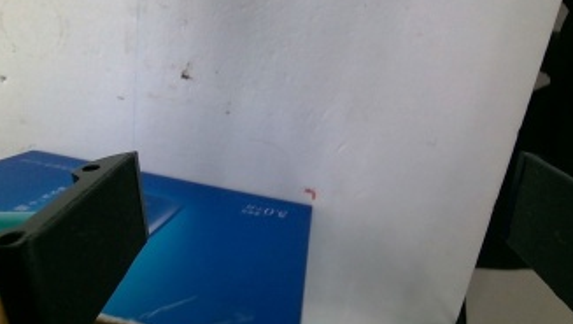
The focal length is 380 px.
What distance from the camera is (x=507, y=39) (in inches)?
10.48

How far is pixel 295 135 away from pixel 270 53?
0.065 metres

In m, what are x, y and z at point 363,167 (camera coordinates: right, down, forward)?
(0.061, 0.004, 0.301)

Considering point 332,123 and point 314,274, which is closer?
point 332,123

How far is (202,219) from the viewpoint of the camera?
259 millimetres

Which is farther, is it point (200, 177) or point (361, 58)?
point (200, 177)

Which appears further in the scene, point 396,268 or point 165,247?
point 396,268

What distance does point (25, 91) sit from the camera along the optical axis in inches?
12.28

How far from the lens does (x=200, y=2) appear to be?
0.279 meters

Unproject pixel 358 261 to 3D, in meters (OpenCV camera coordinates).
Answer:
(0.061, 0.085, 0.325)

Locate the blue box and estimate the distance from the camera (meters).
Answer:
(218,270), 0.207 meters

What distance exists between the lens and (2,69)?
12.14 inches

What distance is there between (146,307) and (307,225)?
0.134 metres

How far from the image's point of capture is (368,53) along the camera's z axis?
278mm

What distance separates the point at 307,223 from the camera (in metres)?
0.280

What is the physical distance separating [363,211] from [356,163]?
1.61 inches

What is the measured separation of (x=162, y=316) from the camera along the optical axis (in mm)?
168

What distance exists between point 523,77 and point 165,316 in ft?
0.917
